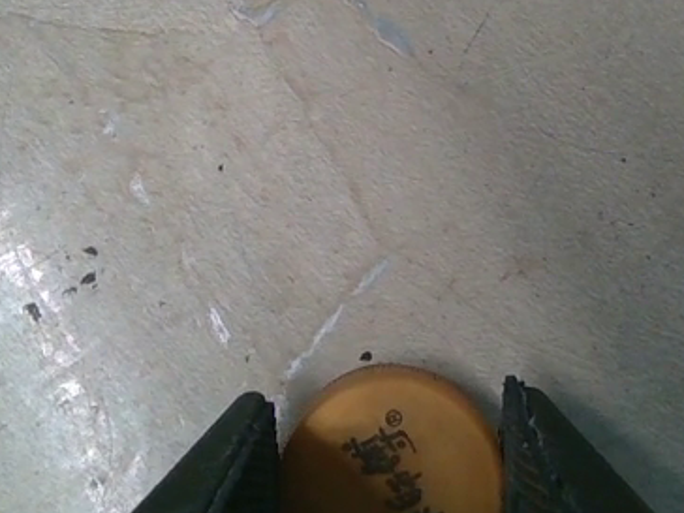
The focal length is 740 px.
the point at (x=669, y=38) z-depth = 4.4 in
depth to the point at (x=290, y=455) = 3.8 in
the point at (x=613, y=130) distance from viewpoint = 4.3 in
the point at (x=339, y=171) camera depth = 4.4 in
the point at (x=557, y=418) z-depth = 3.2 in
